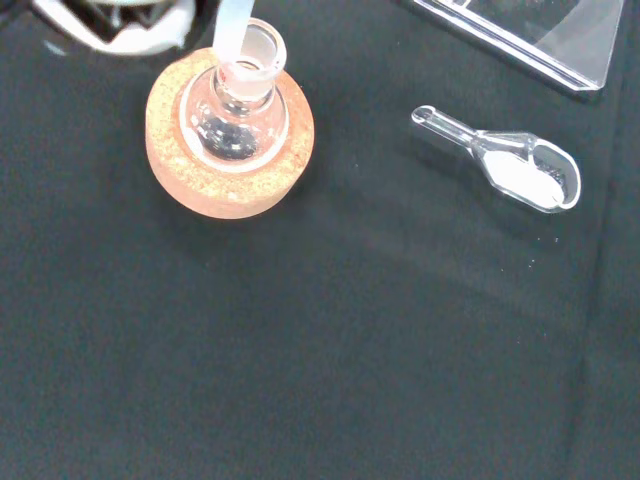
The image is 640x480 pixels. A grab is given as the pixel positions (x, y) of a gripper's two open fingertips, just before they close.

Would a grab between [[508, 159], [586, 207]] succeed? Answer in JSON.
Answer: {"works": false, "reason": "finger_hits_object"}

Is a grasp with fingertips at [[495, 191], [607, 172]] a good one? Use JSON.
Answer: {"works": false, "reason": "slips"}

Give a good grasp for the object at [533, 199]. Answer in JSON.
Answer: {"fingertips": [[496, 114], [573, 232]]}

